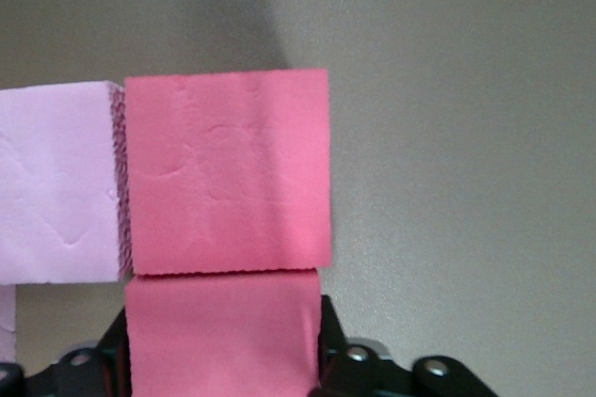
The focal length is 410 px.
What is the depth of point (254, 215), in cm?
12.2
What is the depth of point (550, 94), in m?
0.181
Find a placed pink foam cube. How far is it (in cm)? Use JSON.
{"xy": [229, 169], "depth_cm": 12.2}
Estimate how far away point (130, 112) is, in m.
0.121
